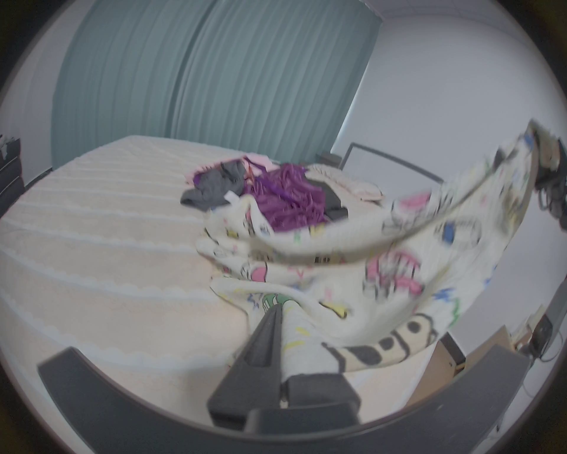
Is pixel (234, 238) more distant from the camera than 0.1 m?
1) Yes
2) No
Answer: 1) Yes
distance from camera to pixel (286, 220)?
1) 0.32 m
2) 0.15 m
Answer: 1) 0.32 m
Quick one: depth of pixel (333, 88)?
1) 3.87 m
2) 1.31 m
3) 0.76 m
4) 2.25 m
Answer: 2) 1.31 m
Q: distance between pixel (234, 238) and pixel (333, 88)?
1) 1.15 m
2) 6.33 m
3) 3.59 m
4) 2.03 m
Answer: 4) 2.03 m
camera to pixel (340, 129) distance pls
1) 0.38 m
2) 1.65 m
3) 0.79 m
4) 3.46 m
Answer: 2) 1.65 m
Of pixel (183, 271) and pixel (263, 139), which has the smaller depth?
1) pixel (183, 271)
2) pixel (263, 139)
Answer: 1) pixel (183, 271)
